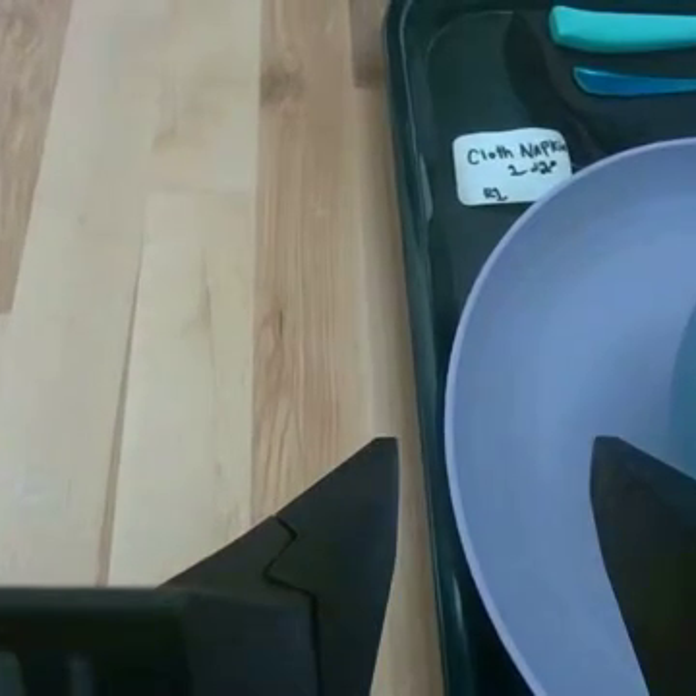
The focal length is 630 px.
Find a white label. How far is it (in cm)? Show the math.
Location: (509, 163)
Opposite edges: (454, 172), (570, 161)
Size in pixels = √((570 - 454)² + (172 - 161)²) = 117 px
Physical size ≈ 5.1 cm
Depth = focal length · physical size / size in pixels = 630 · 5.1 / 117 = 27.5 cm
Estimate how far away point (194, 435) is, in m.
0.213
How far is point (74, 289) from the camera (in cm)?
23.0
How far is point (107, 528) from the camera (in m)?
0.198
